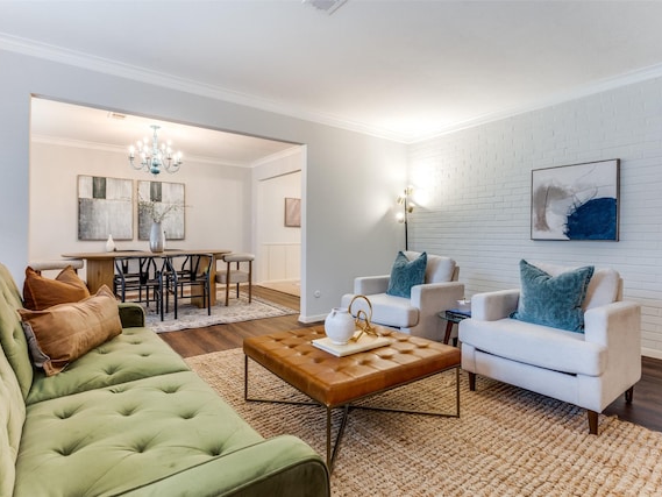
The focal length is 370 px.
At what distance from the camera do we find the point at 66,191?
571 centimetres

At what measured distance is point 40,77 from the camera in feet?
9.63

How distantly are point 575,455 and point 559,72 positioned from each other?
124 inches

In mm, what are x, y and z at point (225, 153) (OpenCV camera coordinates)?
(-1893, -1705, 6577)

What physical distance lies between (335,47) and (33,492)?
3080 millimetres

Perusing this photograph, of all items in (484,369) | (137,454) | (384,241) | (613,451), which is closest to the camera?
(137,454)

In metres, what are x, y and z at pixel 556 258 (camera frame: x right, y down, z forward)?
(2.37, 0.11, 3.87)

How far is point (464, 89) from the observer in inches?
146

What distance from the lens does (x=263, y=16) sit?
8.30 ft

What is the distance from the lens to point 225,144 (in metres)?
5.97

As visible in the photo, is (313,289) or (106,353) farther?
(313,289)

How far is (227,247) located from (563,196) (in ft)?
18.9

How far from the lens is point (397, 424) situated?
2.08 m

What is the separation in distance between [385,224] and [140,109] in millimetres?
3257

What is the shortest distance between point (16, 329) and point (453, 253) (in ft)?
14.6

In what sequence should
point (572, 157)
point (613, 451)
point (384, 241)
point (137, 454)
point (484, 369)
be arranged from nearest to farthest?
point (137, 454) < point (613, 451) < point (484, 369) < point (572, 157) < point (384, 241)

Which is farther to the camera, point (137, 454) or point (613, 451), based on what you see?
point (613, 451)

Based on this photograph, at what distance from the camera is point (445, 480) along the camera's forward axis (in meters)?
1.60

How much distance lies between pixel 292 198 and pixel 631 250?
6095 millimetres

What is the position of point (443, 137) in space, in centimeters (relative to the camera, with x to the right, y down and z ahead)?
(151, -148, 495)

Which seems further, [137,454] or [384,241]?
[384,241]

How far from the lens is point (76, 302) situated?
2024 mm

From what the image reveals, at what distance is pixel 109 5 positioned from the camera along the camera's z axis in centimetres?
240
